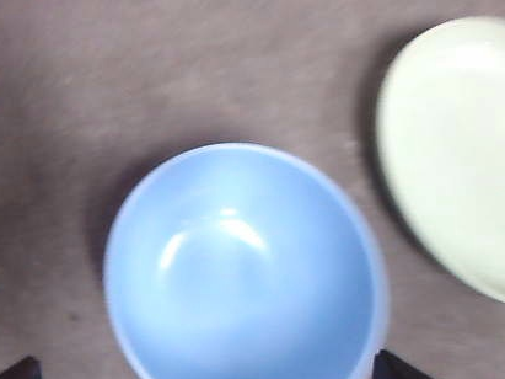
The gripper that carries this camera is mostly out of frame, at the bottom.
left or right from the gripper to the blue bowl at (245, 277) = right
jaw tips to the blue bowl at (245, 277) forward along the approach axis = 17.9 cm
